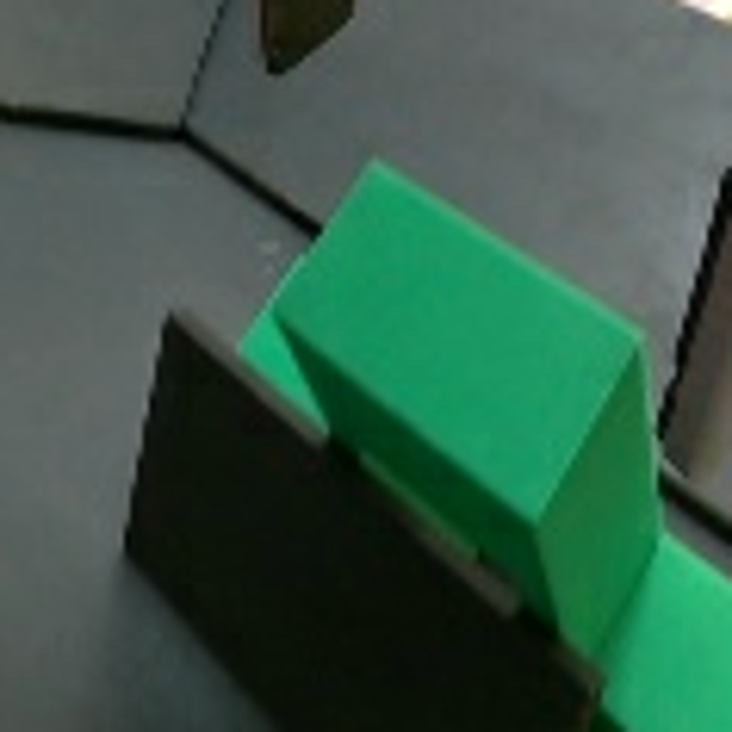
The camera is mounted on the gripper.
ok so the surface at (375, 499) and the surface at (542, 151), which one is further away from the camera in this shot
the surface at (542, 151)
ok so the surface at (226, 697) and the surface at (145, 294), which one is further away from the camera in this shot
the surface at (145, 294)
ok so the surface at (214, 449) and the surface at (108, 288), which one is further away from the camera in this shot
the surface at (108, 288)
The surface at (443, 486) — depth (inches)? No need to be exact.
roughly 7 inches
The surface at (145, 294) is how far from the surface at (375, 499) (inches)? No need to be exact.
roughly 8 inches
